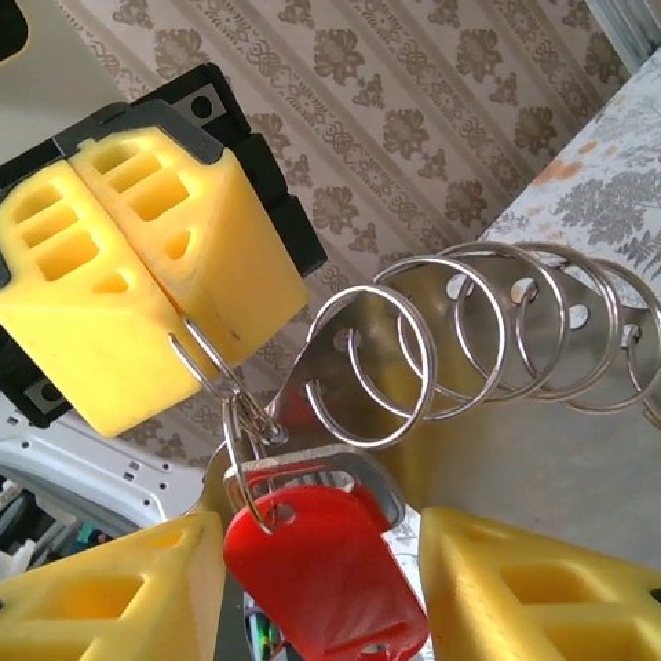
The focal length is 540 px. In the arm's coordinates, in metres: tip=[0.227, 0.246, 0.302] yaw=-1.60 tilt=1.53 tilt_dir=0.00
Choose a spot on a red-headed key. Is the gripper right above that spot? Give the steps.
Red-headed key: pixel (332, 570)
Going straight down, the gripper lands at: (322, 535)
Error right in the image ≈ -0.003 m
Error up in the image ≈ -0.003 m
Image right, in the arm's axes = (cos(yaw), sin(yaw)) = (cos(-1.60), sin(-1.60)) = (-0.029, -1.000)
Image up, in the arm's axes = (-sin(yaw), cos(yaw)) = (1.000, -0.029)
Move = error right * image right + error up * image up = -0.003 * (-0.029, -1.000) + (-0.003) * (1.000, -0.029) = (-0.003, 0.003) m
Goal = tip + move = (0.227, 0.246) + (-0.003, 0.003) = (0.224, 0.249) m
Length of the move = sqrt((-0.003)^2 + 0.003^2) = 0.004 m
Lined up (within 0.02 m)? 0.004 < 0.02, so yes
